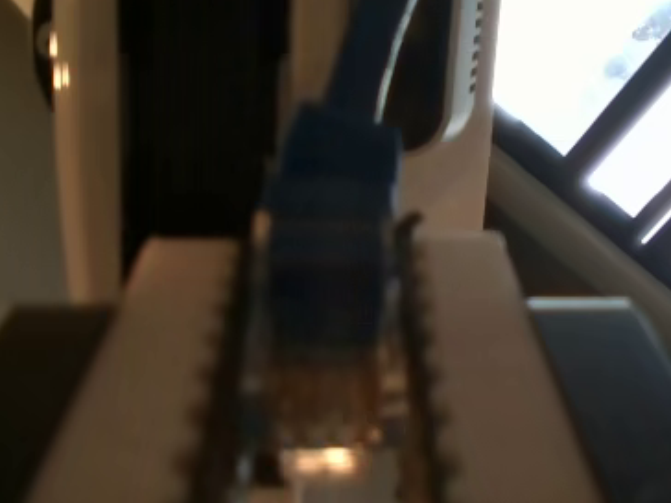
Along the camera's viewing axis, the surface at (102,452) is 8.2 centimetres out.
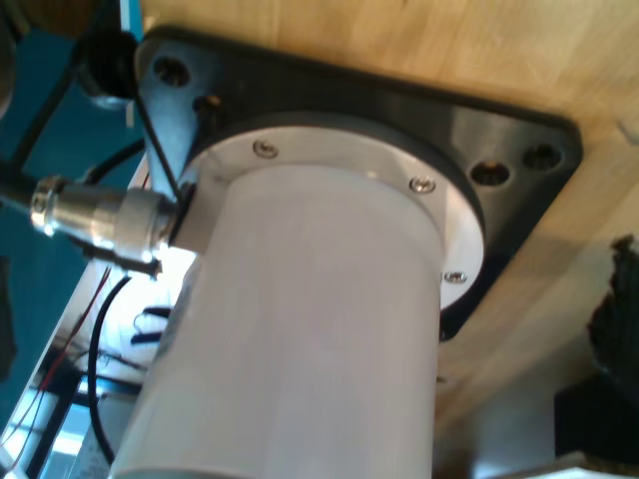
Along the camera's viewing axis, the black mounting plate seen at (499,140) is 20.0 centimetres out.
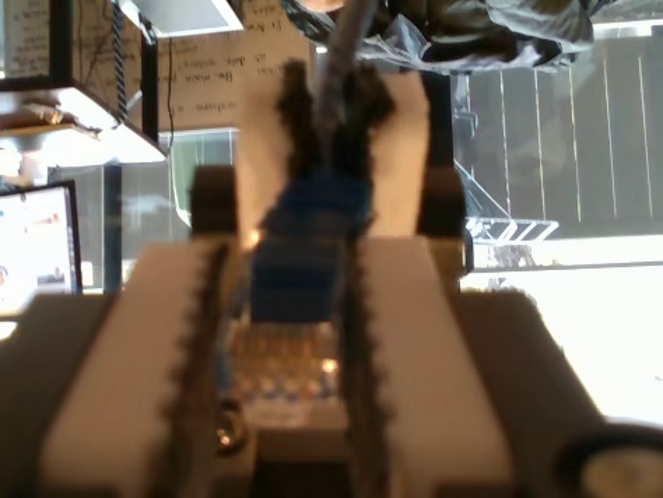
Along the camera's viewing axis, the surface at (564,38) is 193.7 centimetres out.
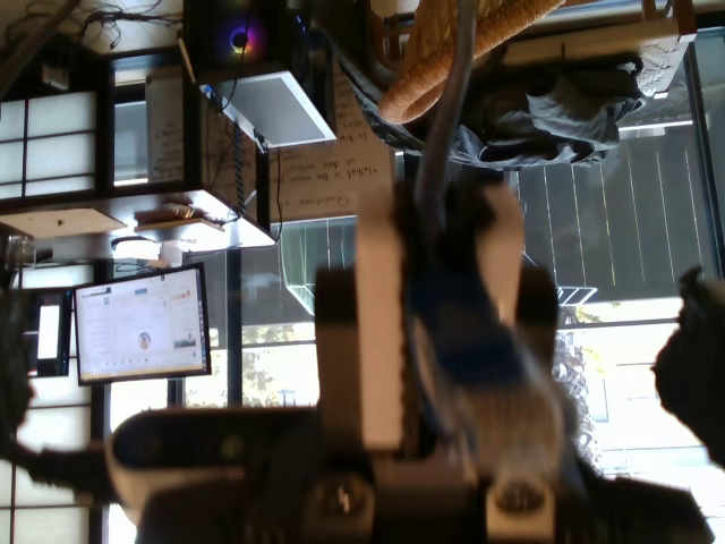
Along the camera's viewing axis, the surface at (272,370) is 289.6 centimetres out.
